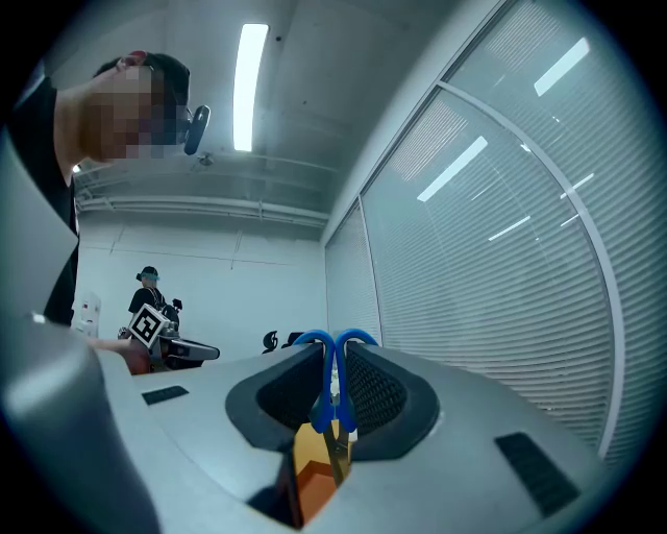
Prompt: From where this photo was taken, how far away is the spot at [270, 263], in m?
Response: about 2.295 m

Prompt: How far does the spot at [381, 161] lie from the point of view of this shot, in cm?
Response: about 110.6 cm

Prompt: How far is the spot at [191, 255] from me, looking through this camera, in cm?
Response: about 191.6 cm

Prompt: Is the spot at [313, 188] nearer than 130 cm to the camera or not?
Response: no

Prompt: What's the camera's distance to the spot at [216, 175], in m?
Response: about 2.016 m

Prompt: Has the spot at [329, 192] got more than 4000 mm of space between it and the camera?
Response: no

